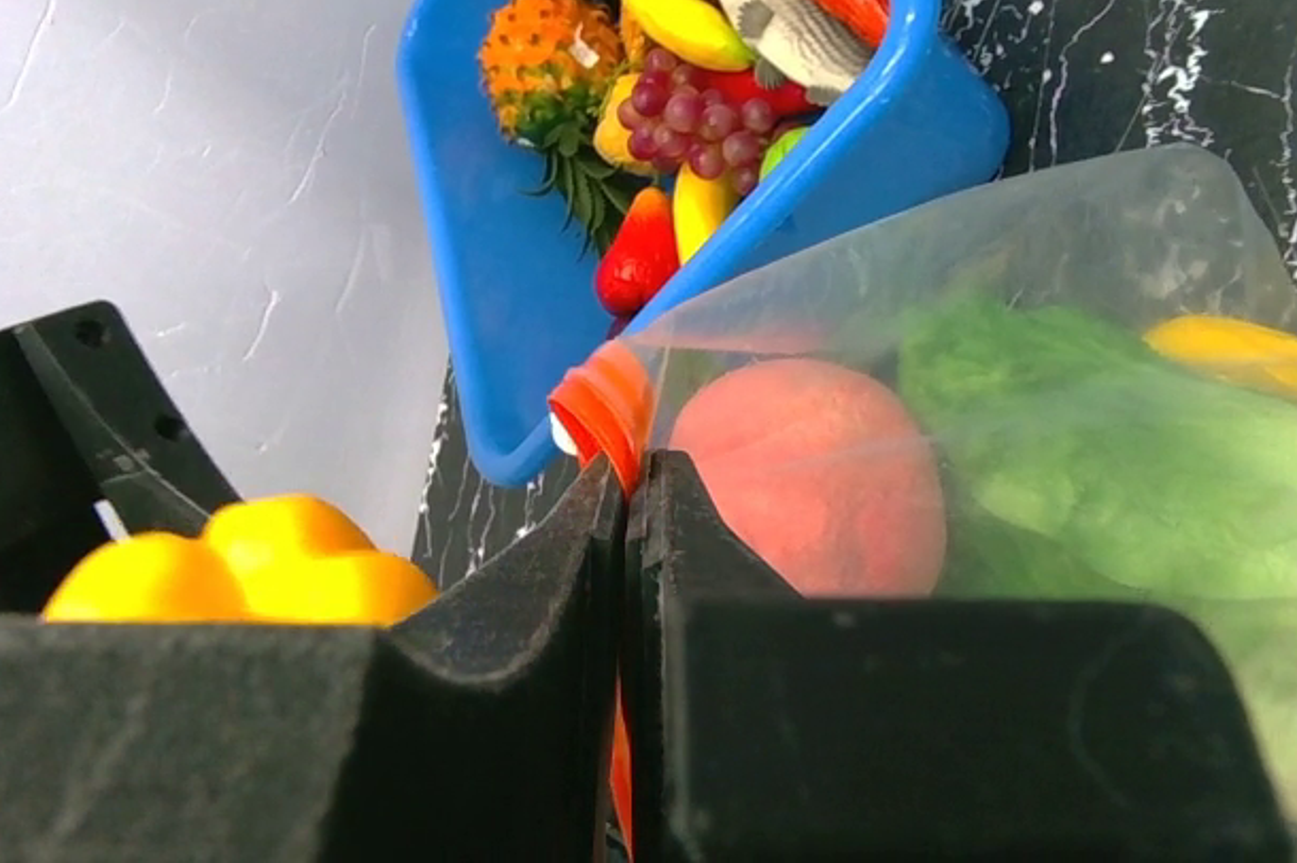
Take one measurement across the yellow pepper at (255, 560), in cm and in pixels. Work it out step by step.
Actual size ≈ 5.3 cm
Opposite edges: (83, 560), (407, 560)
Apparent size = 407 − 83 = 324 px
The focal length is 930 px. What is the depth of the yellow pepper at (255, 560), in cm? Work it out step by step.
Distance = focal length × actual size ÷ apparent size = 930 × 5.3 ÷ 324 = 15.2 cm
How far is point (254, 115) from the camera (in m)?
0.699
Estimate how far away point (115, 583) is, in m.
0.147
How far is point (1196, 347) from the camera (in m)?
0.303
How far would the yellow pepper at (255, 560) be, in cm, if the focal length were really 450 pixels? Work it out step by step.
Distance = focal length × actual size ÷ apparent size = 450 × 5.3 ÷ 324 = 7.4 cm
